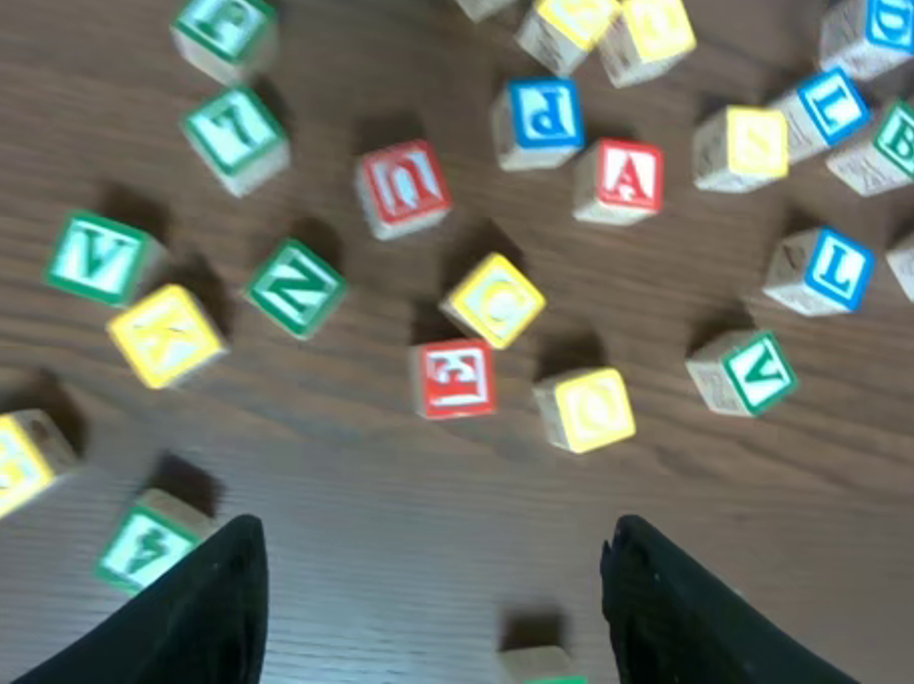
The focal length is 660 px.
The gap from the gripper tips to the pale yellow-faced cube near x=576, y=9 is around 10.5 inches.
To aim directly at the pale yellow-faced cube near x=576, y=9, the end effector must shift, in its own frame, up.
